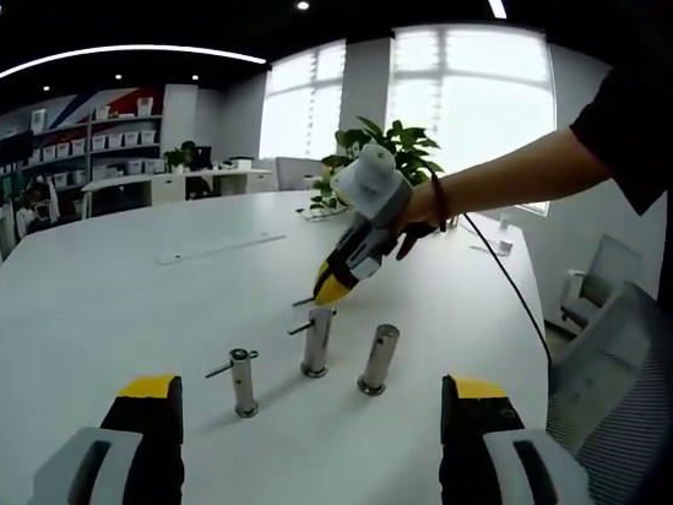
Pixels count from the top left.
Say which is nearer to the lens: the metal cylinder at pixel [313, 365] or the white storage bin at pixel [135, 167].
the metal cylinder

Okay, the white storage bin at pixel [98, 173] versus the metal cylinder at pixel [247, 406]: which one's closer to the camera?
the metal cylinder

